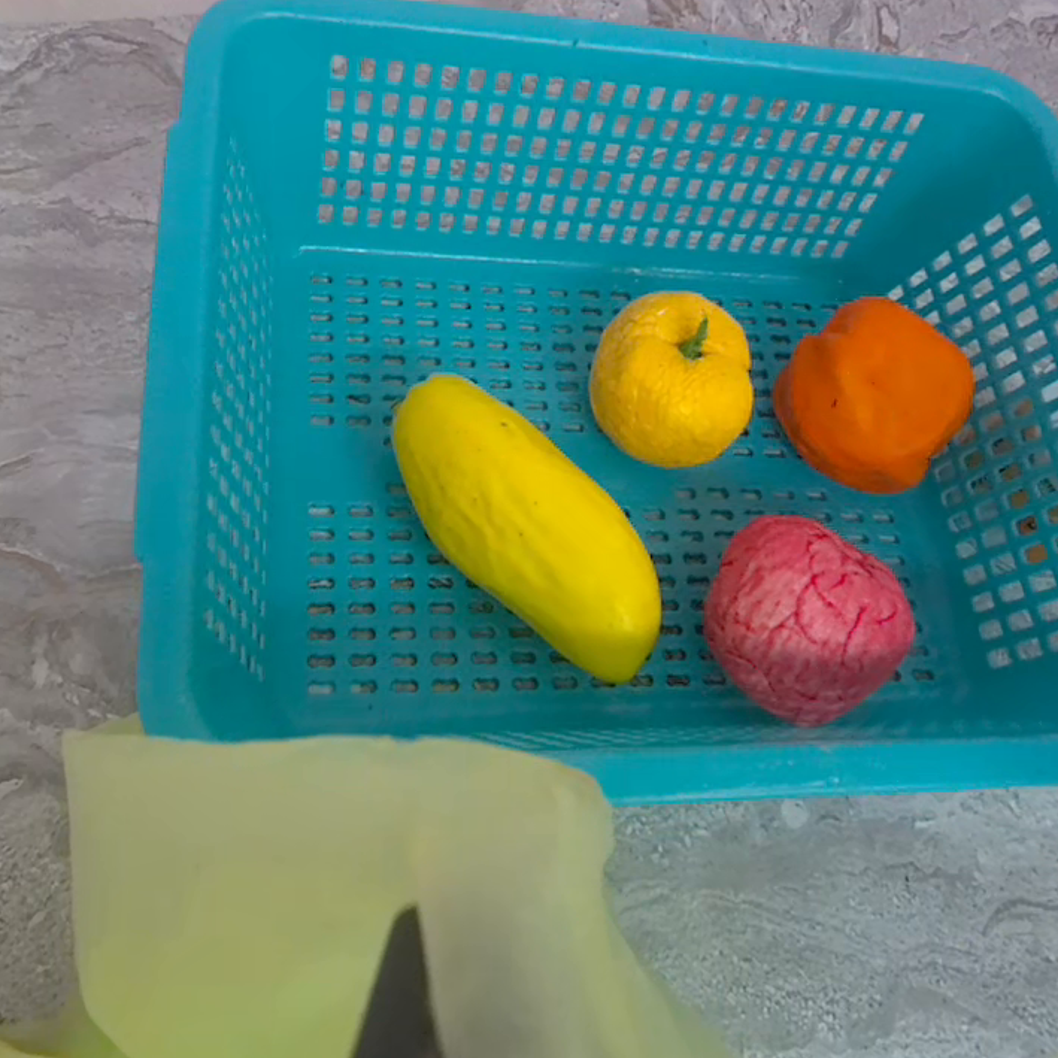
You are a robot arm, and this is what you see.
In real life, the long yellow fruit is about 121 mm long.
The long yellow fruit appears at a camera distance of 349 mm.
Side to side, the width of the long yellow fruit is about 53 mm.
